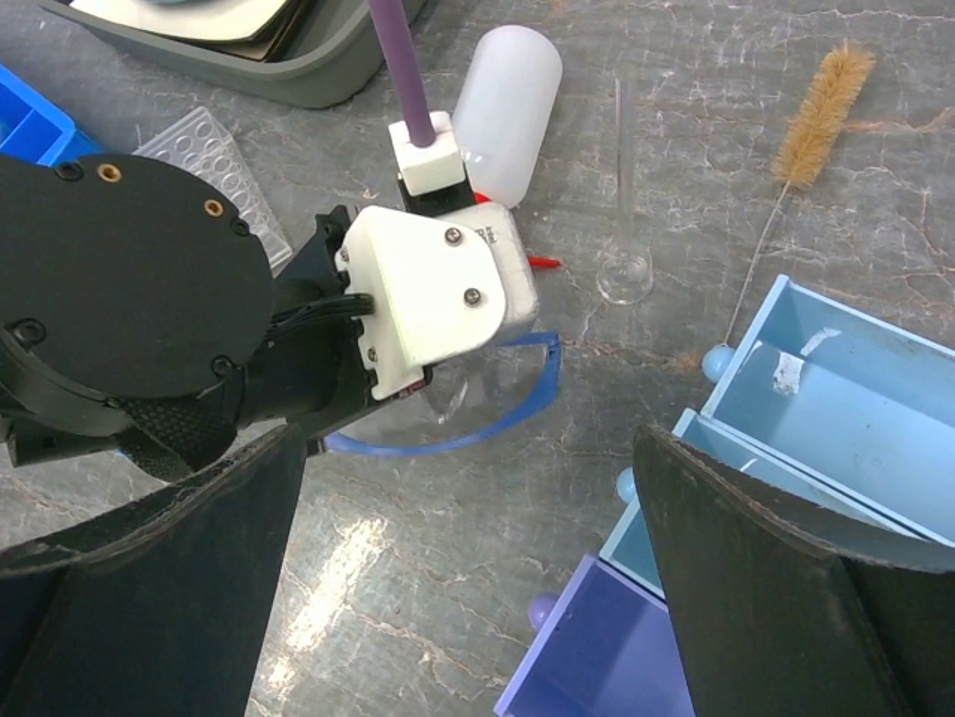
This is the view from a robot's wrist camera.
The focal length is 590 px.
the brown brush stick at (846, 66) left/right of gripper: right
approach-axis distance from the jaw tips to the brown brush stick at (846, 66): 26.6 centimeters
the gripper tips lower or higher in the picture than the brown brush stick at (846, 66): lower
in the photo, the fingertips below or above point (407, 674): above
